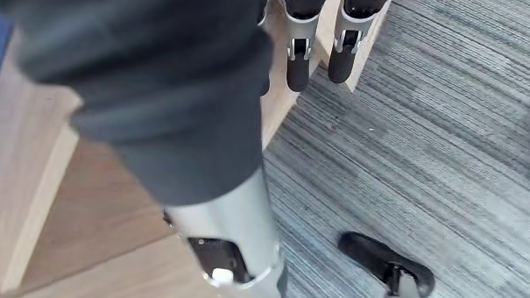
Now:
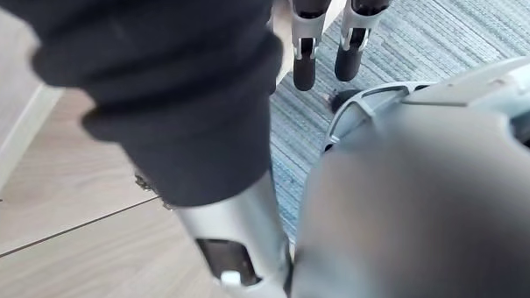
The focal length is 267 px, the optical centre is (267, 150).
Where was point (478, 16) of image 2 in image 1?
[479, 25]
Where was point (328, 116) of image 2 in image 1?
[332, 143]
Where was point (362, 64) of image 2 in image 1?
[360, 89]
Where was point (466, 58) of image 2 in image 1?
[471, 70]
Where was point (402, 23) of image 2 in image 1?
[396, 45]
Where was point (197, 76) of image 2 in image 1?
on the gripper
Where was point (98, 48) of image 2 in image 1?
on the gripper
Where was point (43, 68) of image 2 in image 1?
on the gripper
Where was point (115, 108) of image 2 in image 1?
on the gripper
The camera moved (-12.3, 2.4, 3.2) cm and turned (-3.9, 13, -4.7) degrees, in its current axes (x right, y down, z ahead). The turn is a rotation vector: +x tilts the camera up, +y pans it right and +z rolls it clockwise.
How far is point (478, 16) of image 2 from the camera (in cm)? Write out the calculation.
Match in image 1: (479, 25)
Lens distortion: small
Corrected for the turn = (479, 25) rotated by (3.9, -13, 4.7) degrees = (407, 35)
Shift in x = 407 - 478 = -71 px
Pixels from centre = 407 - 267 = 140 px
Depth = (focal length · move right - pixels from centre · move ahead) / shift = (267 · (-12.3) - 140 · 3.2) / (-71) = (-3284.1 - 448) / (-71) = -3732.1 / (-71) = 52.6 cm
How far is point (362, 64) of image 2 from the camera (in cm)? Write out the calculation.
Match in image 1: (360, 89)
Lens distortion: small
Corrected for the turn = (360, 89) rotated by (3.9, -13, 4.7) degrees = (302, 78)
Shift in x = 302 - 362 = -60 px
Pixels from centre = 302 - 267 = 35 px
Depth = (focal length · move right - pixels from centre · move ahead) / shift = (267 · (-12.3) - 35 · 3.2) / (-60) = (-3284.1 - 112) / (-60) = -3396.1 / (-60) = 56.6 cm
